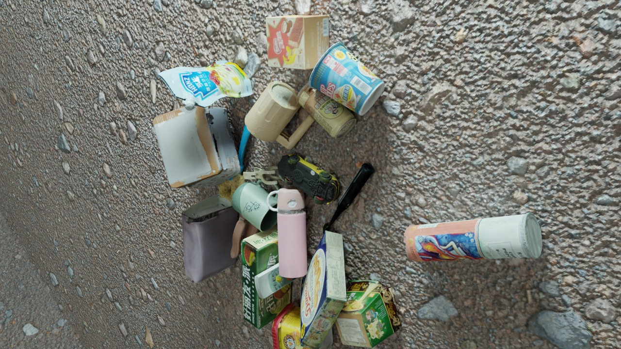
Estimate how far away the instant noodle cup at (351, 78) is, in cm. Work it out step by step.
Edges: (319, 59), (375, 102)
Physical span parallel to the image plane ≈ 12.7 cm
Span in pixels = sqrt((375 - 319)^2 + (102 - 59)^2) = 71 px
Focal length ≈ 450 px
Distance from the camera = focal length * physical span / span in pixels = 450 * 12.7 / 71 = 80.5 cm
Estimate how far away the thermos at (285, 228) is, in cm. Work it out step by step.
Edges: (283, 188), (298, 277)
Physical span parallel to the image plane ≈ 20.5 cm
Span in pixels = sqrt((298 - 283)^2 + (277 - 188)^2) = 90 px
Distance from the camera = focal length * physical span / span in pixels = 450 * 20.5 / 90 = 102.5 cm
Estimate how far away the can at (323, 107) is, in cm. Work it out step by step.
Edges: (303, 87), (349, 132)
Physical span parallel to the image plane ≈ 12.4 cm
Span in pixels = sqrt((349 - 303)^2 + (132 - 87)^2) = 64 px
Distance from the camera = focal length * physical span / span in pixels = 450 * 12.4 / 64 = 87.2 cm
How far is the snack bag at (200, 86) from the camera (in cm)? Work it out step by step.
Edges: (170, 90), (249, 78)
Physical span parallel to the image plane ≈ 17.1 cm
Span in pixels = sqrt((249 - 170)^2 + (90 - 78)^2) = 80 px
Distance from the camera = focal length * physical span / span in pixels = 450 * 17.1 / 80 = 96.2 cm
